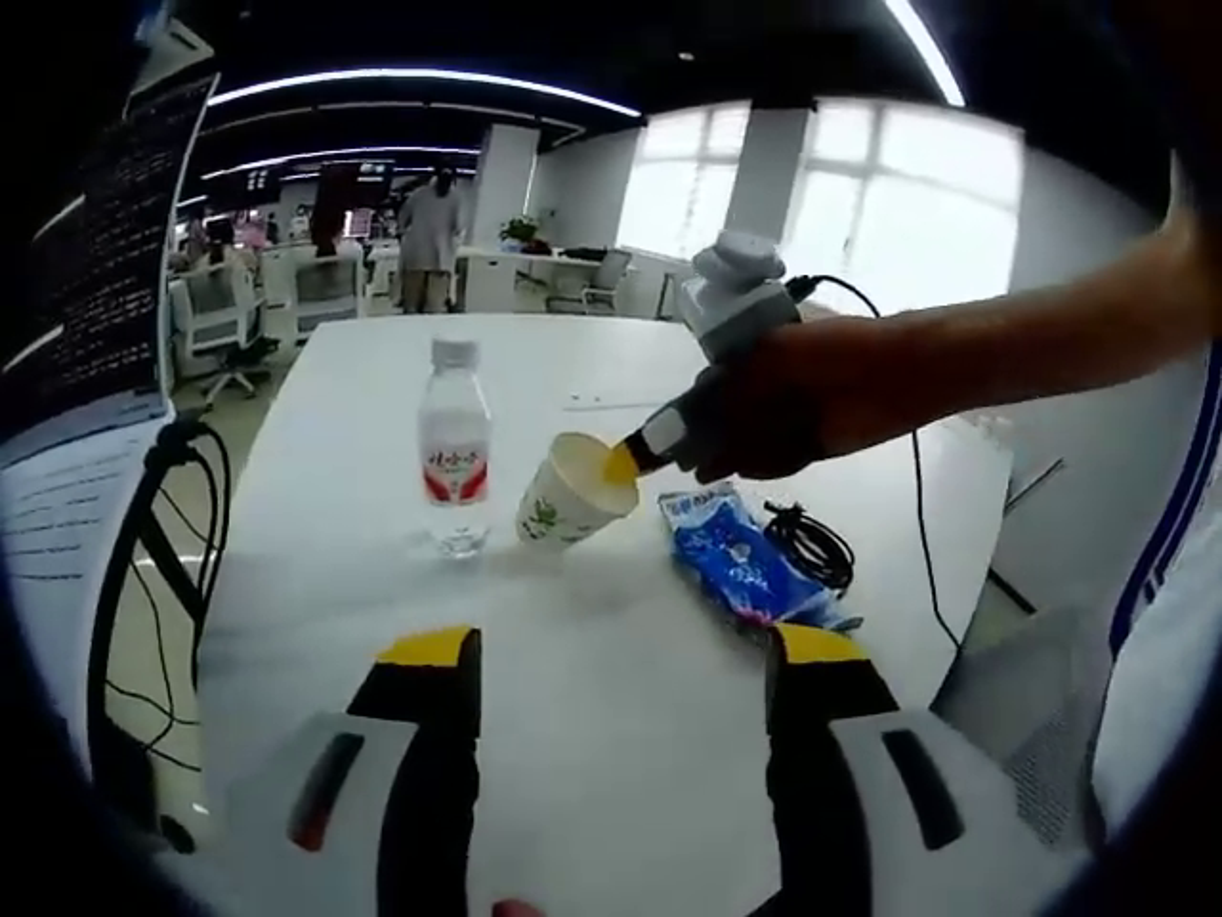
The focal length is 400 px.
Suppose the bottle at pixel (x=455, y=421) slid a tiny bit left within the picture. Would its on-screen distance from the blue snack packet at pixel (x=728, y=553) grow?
yes
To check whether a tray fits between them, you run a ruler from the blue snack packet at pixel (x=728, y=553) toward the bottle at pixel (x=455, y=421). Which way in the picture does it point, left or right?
left
